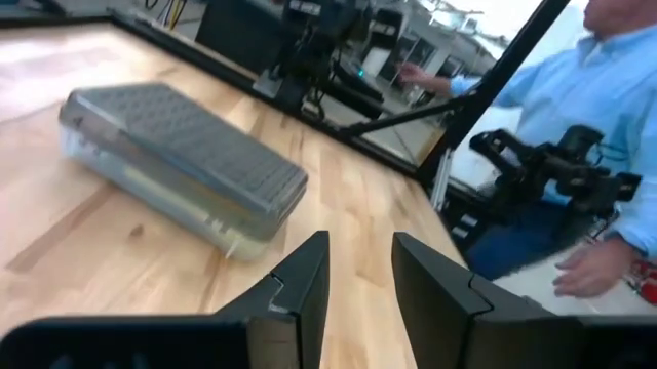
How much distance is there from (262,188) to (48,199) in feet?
0.467

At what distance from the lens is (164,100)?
0.937 ft

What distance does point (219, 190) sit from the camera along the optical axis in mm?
242

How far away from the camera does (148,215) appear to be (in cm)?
25.3

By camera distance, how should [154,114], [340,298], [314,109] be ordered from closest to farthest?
[154,114] → [340,298] → [314,109]

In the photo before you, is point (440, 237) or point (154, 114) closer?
point (154, 114)

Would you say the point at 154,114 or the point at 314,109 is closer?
the point at 154,114

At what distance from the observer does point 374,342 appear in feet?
0.904

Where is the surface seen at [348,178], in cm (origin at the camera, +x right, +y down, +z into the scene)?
(2.5, -1.4, 48.5)

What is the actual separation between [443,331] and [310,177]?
0.366 meters

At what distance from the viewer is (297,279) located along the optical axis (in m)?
0.072

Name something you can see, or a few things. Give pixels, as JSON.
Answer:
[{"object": "light blue shirt", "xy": [606, 82]}]

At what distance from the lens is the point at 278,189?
0.269 m

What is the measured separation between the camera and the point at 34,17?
0.372 metres

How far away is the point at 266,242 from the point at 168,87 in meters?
0.176

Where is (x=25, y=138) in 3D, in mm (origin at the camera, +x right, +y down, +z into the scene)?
(-231, -37, 248)

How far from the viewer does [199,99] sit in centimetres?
43.3

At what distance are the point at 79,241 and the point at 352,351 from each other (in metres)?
0.206
